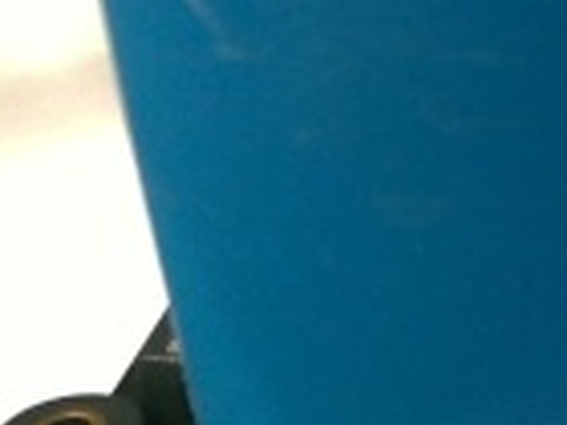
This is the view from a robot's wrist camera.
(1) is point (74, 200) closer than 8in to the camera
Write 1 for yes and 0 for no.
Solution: 0
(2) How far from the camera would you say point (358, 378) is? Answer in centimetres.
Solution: 5.1cm
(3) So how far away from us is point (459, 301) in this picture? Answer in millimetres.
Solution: 45mm
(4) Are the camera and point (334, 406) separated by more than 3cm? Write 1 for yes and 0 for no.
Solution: 1
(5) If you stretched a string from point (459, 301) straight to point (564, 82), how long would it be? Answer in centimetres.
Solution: 1.3cm
